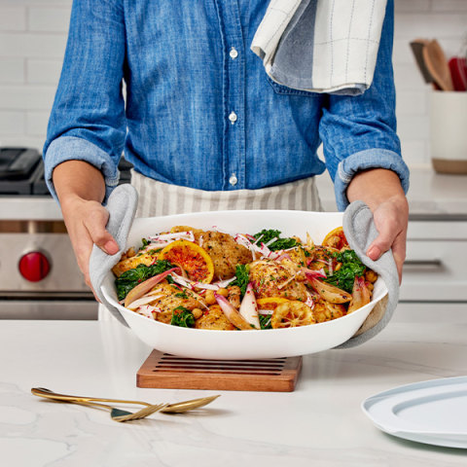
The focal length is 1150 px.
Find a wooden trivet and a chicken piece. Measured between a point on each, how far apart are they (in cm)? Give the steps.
Wooden trivet: at (218, 374), depth ≈ 139.0 cm
Chicken piece: at (220, 250), depth ≈ 146.7 cm
Offset across the image ≈ 14.8 cm
Depth offset = 146.7 - 139.0 = 7.7 cm
Distance = √(offset across the image² + depth offset²) = √(14.8² + 7.7²) = 16.7 cm
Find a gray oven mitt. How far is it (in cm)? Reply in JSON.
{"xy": [382, 266], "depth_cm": 143.6}
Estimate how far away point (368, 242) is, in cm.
147.9
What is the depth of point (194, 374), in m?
1.392
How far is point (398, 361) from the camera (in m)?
1.515
